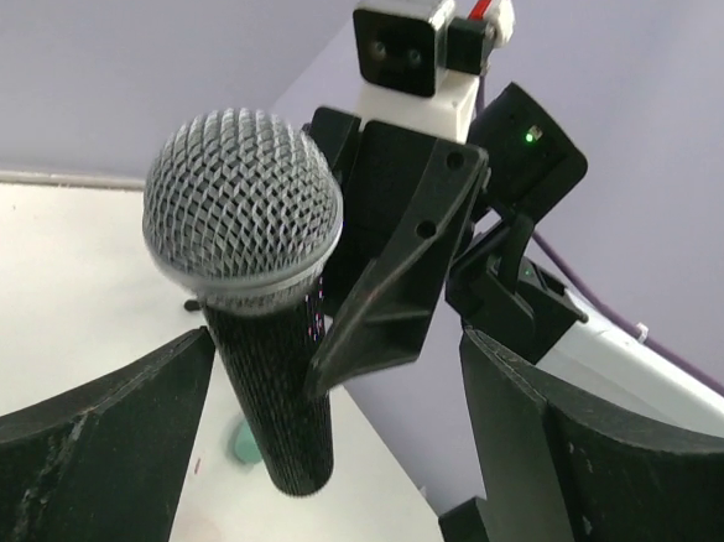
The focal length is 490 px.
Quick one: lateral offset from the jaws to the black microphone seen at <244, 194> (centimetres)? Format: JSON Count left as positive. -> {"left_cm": 1.8}
